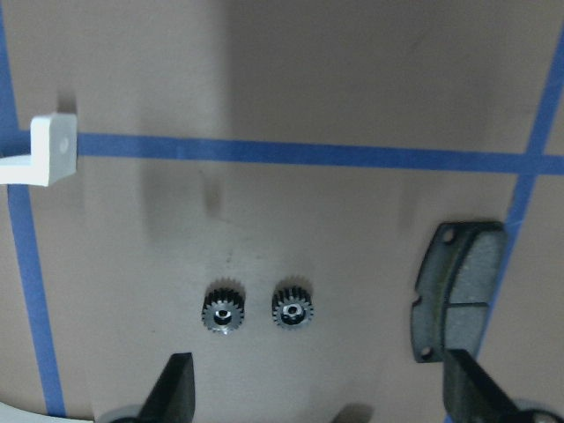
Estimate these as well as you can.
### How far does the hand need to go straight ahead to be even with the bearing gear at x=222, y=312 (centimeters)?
5.2 centimeters

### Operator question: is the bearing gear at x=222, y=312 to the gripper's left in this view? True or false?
true

